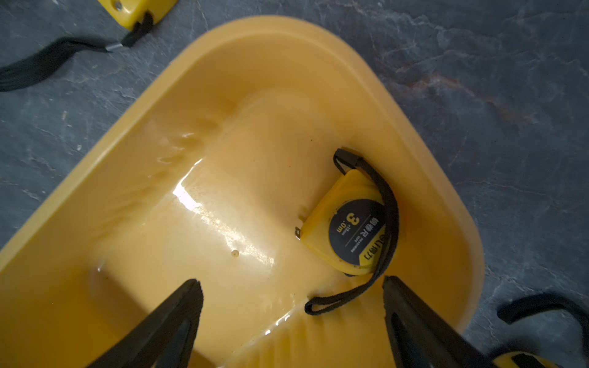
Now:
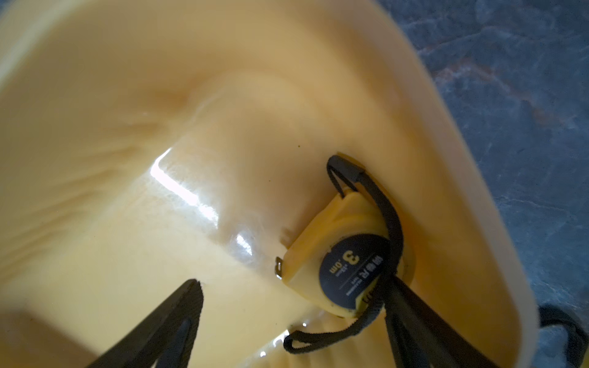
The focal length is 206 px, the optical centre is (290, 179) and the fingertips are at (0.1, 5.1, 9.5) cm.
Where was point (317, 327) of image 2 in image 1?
[333, 293]
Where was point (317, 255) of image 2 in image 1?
[326, 217]
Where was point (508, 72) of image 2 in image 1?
[470, 81]
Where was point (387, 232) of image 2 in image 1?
[381, 198]
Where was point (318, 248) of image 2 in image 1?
[327, 211]
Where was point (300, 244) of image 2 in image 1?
[313, 214]
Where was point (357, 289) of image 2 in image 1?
[360, 247]
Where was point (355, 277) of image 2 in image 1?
[357, 236]
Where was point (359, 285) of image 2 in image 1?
[360, 243]
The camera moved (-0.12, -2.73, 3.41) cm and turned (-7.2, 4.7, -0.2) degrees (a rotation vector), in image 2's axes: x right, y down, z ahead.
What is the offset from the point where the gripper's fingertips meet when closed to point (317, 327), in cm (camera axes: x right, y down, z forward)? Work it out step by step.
In image 1: (333, 293)
Lens distortion: small
Corrected for the turn = (333, 293) rotated by (7.2, -4.7, 0.2) degrees = (313, 260)
Parallax in y = 260 - 327 = -67 px
Pixels from centre = 260 - 179 = 81 px
Depth = (focal length × move down - pixels from centre × move ahead) / parallax = (206 × (-2.73) - 81 × 3.41) / (-67) = (-562.38 - 276.21) / (-67) = -838.59 / (-67) = 12.5 cm
Right of the camera ≈ 1.6 cm
Down from the camera ≈ 8.4 cm
From the fingertips = (right, down, depth) - fingertips = (1.6, 8.4, 12.5) - (0.1, 5.1, 9.5) = (1.5, 3.3, 3.0) cm
If I closed now, would that point be between the fingertips? no
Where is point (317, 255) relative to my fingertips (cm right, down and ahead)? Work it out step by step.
In image 1: (326, 217)
Lens distortion: small
Corrected for the turn = (326, 217) rotated by (7.2, -4.7, 0.2) degrees = (308, 191)
Parallax in y = 191 - 255 = -64 px
Pixels from centre = 191 - 179 = 12 px
Depth = (focal length × move down - pixels from centre × move ahead) / parallax = (206 × (-2.73) - 12 × 3.41) / (-64) = (-562.38 - 40.92) / (-64) = -603.3 / (-64) = 9.4 cm
Right of the camera ≈ 1.2 cm
Down from the camera ≈ 3.3 cm
From the fingertips = (right, down, depth) - fingertips = (1.2, 3.3, 9.4) - (0.1, 5.1, 9.5) = (1.1, -1.8, -0.1) cm
If I closed now, would that point be between the fingertips? maybe
